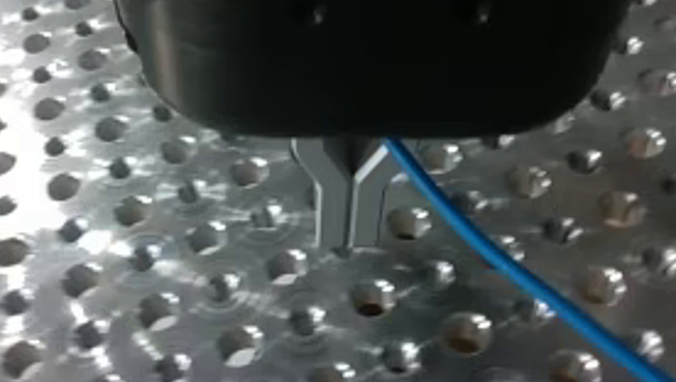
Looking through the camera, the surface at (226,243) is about 16.5 centimeters away.
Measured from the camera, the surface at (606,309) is 15.0 centimeters away.
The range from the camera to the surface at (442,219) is 16.4 centimeters.
